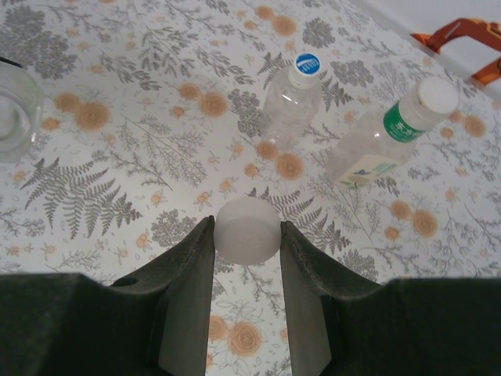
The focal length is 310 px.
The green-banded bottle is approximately 0.06 metres in width.
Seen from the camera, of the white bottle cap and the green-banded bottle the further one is the green-banded bottle.
